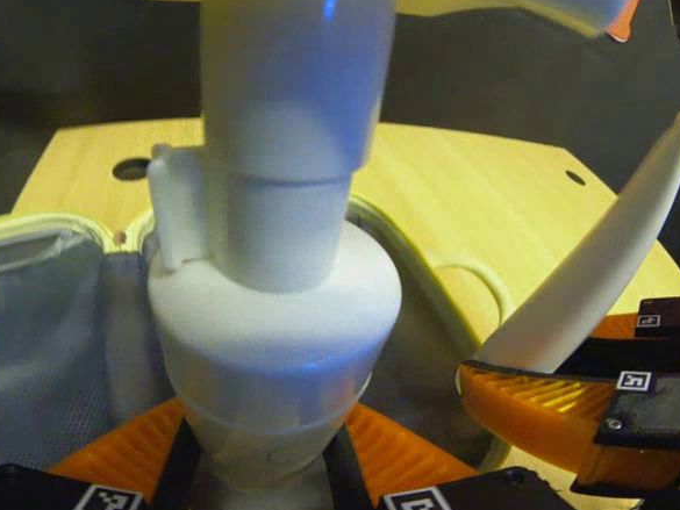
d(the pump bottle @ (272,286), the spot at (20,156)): 26 inches.
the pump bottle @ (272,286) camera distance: 3 inches.
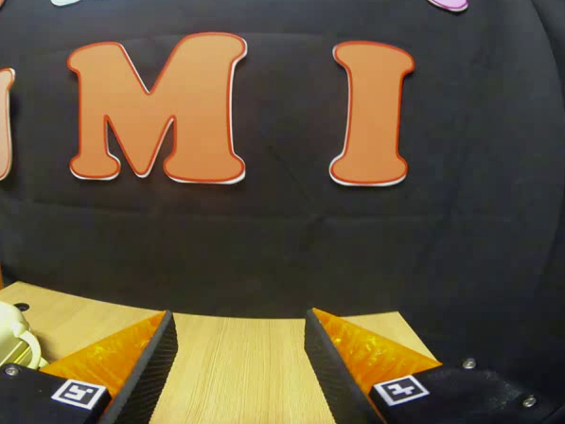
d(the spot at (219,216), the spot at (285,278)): 8 inches.
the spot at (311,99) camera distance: 18 inches.
